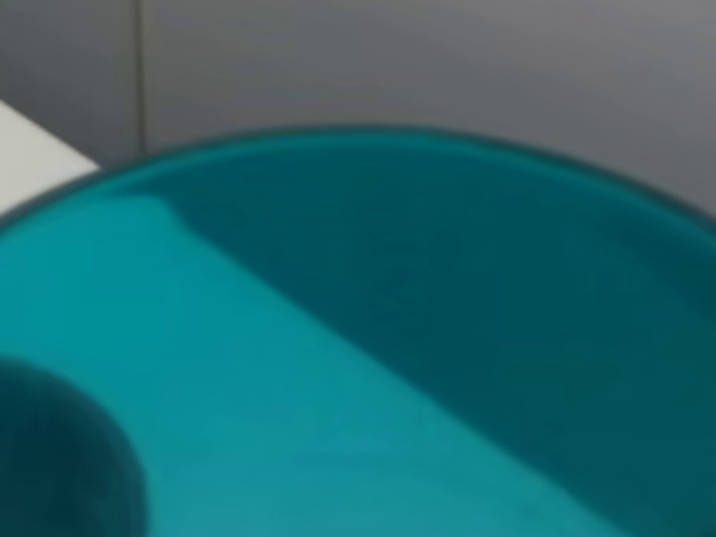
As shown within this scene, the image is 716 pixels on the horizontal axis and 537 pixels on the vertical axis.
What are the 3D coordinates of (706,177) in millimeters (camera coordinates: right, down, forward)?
(124, -32, 464)

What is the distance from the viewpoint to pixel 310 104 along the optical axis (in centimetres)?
53.1

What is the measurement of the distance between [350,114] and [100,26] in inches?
4.89

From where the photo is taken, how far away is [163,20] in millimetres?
541

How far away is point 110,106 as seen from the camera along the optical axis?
0.59m

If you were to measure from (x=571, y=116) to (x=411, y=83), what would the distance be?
64mm

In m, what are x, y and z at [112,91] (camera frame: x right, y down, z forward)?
(-0.113, -0.082, 0.586)

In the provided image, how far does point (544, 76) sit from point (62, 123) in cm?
26.0

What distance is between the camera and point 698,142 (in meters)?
0.46

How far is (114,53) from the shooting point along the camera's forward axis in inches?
22.36

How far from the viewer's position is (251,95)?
545 mm

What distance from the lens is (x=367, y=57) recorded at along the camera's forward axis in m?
0.50

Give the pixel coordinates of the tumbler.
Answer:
[314,472]

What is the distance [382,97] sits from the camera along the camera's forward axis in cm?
51.2
